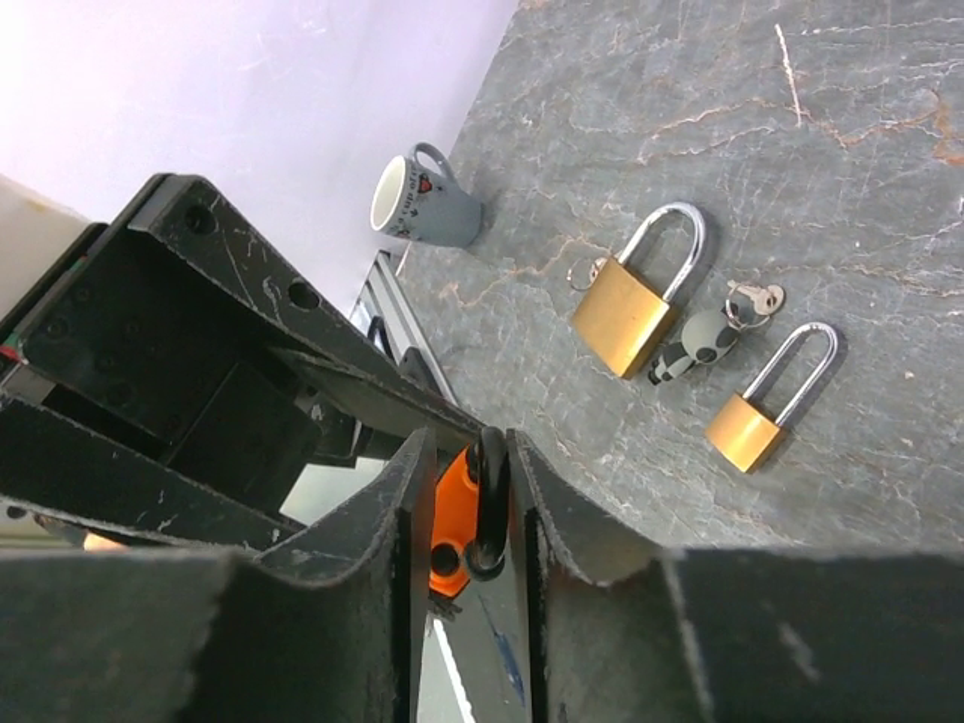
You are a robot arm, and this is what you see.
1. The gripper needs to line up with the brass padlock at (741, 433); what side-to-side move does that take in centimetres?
Right 12.3 cm.
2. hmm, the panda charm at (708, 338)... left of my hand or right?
Right.
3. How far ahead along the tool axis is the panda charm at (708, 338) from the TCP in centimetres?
11.2 cm.
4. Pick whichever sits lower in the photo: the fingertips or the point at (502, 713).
The point at (502, 713).
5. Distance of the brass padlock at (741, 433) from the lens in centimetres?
26.9 cm.
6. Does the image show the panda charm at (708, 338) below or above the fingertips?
Above.
